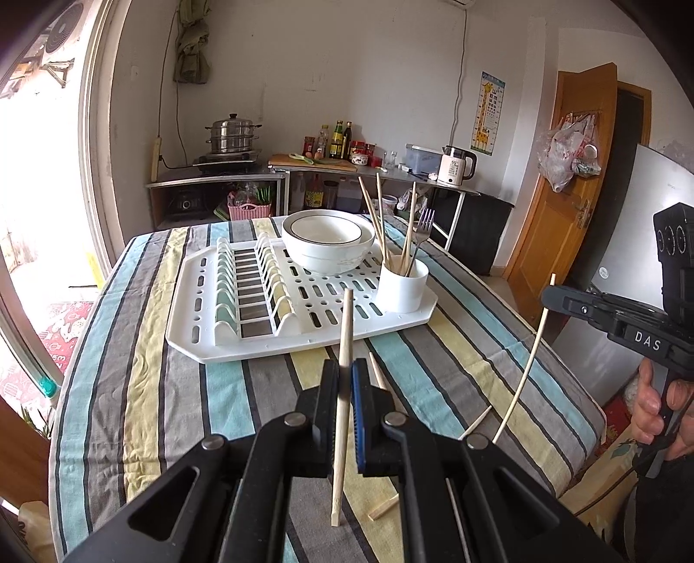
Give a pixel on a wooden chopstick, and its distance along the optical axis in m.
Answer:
(346, 320), 0.145 m

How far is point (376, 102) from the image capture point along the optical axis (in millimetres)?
1363

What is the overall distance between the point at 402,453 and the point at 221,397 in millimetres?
238

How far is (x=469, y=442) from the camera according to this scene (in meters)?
0.06

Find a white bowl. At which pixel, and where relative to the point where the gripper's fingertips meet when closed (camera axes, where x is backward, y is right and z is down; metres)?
(327,244), offset (-0.247, -0.022, -0.111)

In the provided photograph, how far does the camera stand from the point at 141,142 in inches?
31.87

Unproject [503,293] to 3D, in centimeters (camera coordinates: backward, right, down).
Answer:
(-188.4, 129.8, -3.7)

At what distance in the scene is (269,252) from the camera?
1.453 ft

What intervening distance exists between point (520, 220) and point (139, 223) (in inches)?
103.01

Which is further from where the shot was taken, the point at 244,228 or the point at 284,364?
the point at 244,228

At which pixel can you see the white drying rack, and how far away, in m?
(243, 347), 0.288 m

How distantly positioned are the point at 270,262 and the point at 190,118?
1550 millimetres

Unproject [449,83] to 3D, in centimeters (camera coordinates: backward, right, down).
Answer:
(-129.4, 73.9, -149.6)

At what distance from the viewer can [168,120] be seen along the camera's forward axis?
0.99m

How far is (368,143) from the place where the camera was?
1519 millimetres

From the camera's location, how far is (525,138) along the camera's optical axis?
143.5 cm

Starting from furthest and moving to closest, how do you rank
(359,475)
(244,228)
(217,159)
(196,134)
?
(196,134) → (217,159) → (244,228) → (359,475)

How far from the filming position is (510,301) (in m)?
1.81

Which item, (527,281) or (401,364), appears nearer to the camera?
(401,364)

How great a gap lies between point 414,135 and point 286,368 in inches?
70.49

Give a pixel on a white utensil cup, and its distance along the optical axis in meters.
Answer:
(401, 286), 0.354 meters
